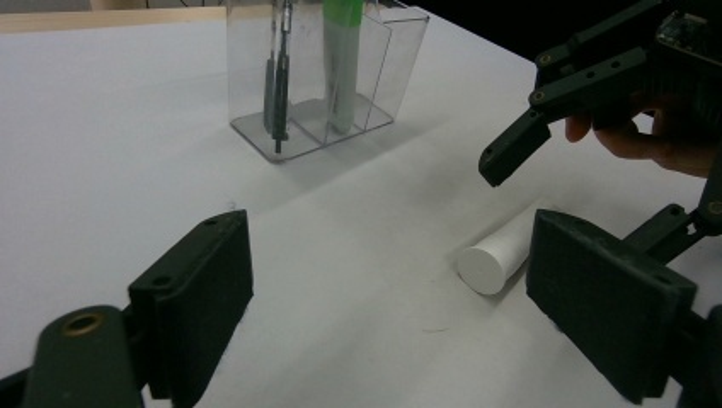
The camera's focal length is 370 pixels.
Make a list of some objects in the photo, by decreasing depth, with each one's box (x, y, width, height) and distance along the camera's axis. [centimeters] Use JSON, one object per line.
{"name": "black pen", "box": [272, 0, 21, 153], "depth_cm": 23.1}
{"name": "clear plastic pen holder", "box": [226, 0, 203, 162], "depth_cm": 21.4}
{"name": "green marker", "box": [324, 0, 40, 134], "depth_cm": 20.1}
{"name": "white cylinder", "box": [456, 199, 99, 95], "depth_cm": 19.0}

